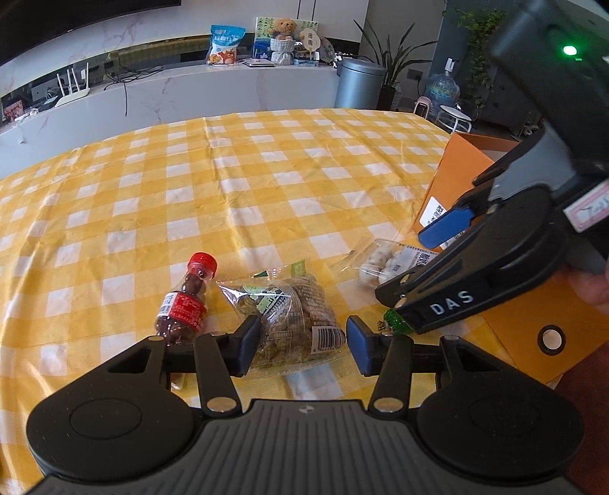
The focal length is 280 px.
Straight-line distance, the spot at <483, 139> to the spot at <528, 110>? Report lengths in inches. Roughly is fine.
It's about 138 in.

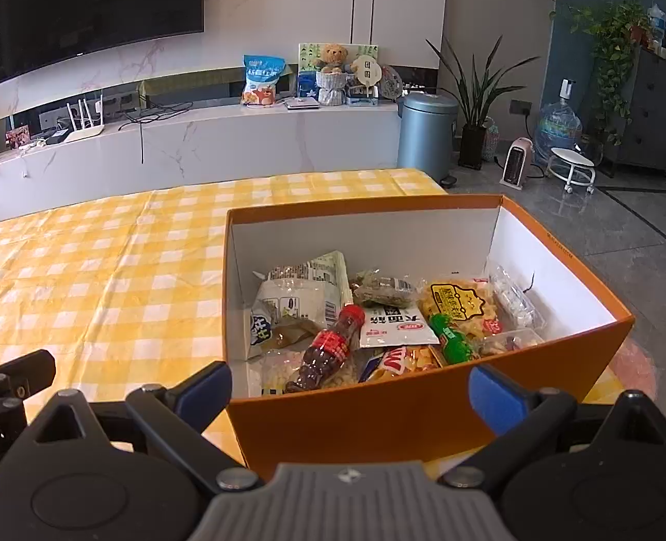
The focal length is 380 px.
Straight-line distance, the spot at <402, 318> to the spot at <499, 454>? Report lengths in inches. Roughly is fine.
It's about 11 in.

